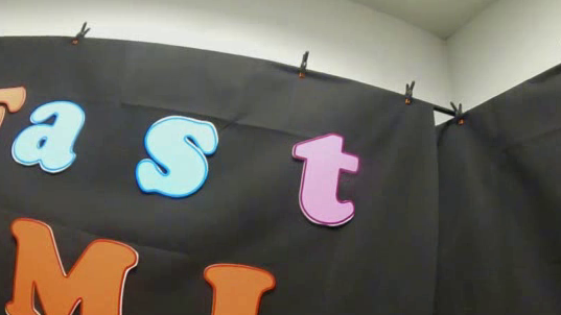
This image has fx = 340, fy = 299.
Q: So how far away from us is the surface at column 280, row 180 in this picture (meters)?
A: around 0.801 meters
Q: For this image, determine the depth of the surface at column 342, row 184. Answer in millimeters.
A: around 839 millimeters
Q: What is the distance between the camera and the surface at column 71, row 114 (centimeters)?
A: around 78.2 centimeters
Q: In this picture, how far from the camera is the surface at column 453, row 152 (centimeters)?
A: around 97.0 centimeters
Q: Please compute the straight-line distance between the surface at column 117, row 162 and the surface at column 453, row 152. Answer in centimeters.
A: around 97.4 centimeters
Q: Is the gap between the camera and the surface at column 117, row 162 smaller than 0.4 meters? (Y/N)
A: N
